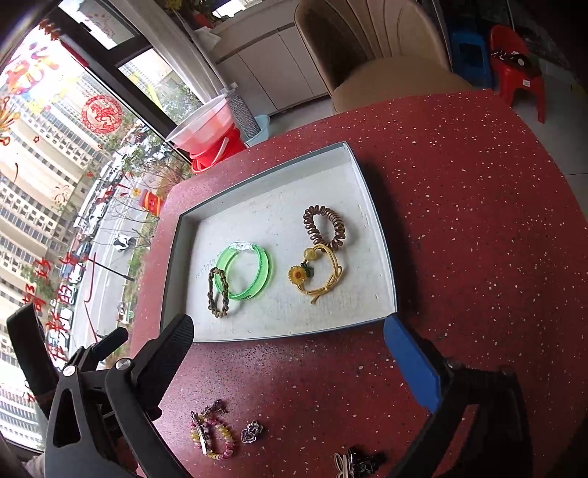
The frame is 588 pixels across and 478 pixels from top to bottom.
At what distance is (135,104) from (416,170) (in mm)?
1343

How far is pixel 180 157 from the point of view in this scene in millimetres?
1194

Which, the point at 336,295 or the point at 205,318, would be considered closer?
the point at 336,295

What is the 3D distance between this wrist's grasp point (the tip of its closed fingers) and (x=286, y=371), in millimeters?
113

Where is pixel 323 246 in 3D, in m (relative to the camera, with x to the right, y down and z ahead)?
(0.035, -0.004, 0.225)

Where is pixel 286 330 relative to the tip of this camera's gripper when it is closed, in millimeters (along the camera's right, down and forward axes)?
(-3, 45, 91)

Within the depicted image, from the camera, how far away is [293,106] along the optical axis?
1434mm

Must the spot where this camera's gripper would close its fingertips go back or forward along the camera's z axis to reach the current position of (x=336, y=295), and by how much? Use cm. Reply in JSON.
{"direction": "forward", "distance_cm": 8.4}

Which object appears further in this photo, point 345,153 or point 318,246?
point 345,153

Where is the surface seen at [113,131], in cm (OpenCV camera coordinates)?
(-85.5, -58.5, 74.3)

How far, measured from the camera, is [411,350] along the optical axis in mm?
77

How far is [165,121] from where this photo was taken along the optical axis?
99.6 cm

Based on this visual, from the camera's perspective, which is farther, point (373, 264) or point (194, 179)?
point (194, 179)

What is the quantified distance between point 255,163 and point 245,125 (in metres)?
1.150

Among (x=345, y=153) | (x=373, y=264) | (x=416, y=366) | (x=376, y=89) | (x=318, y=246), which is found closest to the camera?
(x=416, y=366)

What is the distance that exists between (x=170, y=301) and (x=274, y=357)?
178 millimetres

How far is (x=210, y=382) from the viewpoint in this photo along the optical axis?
236 millimetres

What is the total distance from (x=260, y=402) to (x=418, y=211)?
26.2cm

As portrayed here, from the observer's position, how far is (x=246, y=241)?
296mm

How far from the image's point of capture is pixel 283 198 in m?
0.300

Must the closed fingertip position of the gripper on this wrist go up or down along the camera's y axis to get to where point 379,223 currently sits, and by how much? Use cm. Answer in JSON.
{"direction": "up", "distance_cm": 6.1}

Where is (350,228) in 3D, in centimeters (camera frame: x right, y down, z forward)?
(6.7, -2.4, 23.6)

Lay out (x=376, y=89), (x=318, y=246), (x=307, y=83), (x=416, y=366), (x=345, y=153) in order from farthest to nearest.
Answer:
(x=307, y=83)
(x=376, y=89)
(x=345, y=153)
(x=318, y=246)
(x=416, y=366)

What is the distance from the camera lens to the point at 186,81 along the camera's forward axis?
107.2cm

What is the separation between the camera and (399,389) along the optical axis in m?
0.150

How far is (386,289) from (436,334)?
0.065m

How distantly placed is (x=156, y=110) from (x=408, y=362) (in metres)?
1.429
